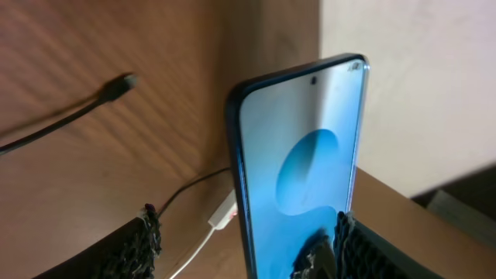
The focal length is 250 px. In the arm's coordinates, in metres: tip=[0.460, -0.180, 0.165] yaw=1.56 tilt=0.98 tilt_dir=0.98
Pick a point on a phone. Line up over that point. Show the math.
Phone: pixel (293, 108)
Where the gripper would land: (42, 56)
Error right in the image ≈ 0.039 m
Error up in the image ≈ 0.026 m (measured parallel to the ground, though from here the point appears below the landing spot)
Image right, in the arm's axes = (cos(yaw), sin(yaw)) = (cos(1.56), sin(1.56)) = (0.011, 1.000)
Image up, in the arm's axes = (-sin(yaw), cos(yaw)) = (-1.000, 0.011)
Move = error right × image right + error up × image up = 0.039 × (0.011, 1.000) + 0.026 × (-1.000, 0.011) = (-0.026, 0.039) m
Target = tip + move = (0.460, -0.180) + (-0.026, 0.039) = (0.434, -0.141) m
Length of the move = √((-0.026)² + 0.039²) = 0.047 m
Already lined up (within 0.02 m)? 0.047 ≥ 0.02, so no
